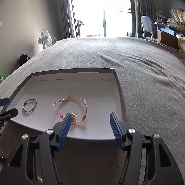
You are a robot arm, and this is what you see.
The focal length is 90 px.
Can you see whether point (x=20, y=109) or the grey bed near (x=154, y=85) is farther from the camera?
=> grey bed near (x=154, y=85)
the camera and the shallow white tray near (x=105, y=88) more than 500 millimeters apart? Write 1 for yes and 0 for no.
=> 0
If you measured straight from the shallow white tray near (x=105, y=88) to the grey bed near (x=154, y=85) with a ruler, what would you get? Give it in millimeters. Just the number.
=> 163
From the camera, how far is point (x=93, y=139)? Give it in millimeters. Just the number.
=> 137
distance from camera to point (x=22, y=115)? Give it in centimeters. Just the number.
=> 16.8
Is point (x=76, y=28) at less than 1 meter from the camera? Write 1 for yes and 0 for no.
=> 0
